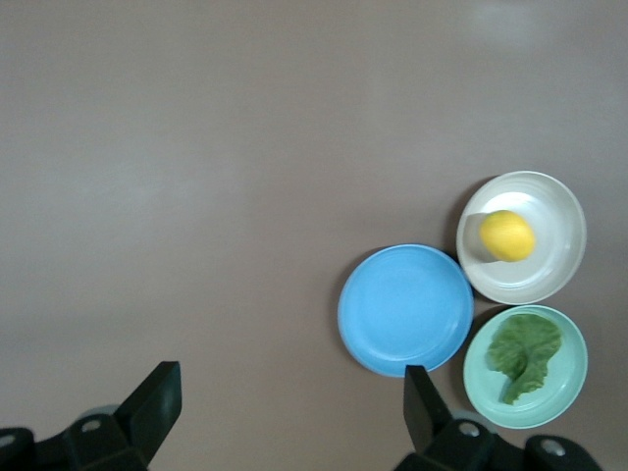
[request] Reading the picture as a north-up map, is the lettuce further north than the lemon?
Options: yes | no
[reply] no
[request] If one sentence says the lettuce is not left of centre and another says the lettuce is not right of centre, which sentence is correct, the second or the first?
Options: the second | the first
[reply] the first
